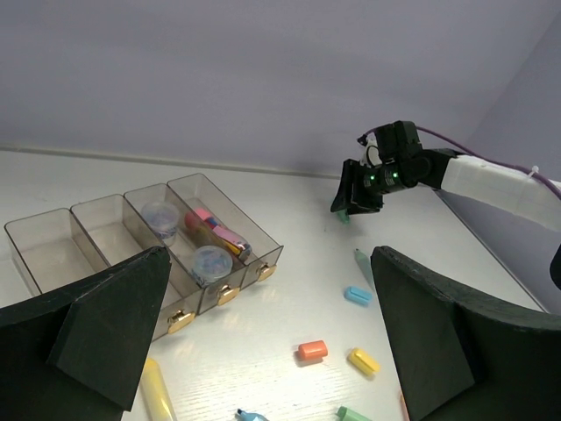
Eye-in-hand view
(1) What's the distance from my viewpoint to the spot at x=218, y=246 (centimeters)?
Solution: 55.2 centimetres
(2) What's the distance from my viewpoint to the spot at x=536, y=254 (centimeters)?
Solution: 81.9 centimetres
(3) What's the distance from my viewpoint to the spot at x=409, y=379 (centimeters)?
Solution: 10.8 centimetres
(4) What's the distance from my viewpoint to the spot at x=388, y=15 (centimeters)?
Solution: 69.4 centimetres
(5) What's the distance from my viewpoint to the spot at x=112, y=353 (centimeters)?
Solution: 10.3 centimetres
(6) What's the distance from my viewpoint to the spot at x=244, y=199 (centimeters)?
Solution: 72.2 centimetres
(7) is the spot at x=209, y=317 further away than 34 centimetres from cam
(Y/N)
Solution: Y
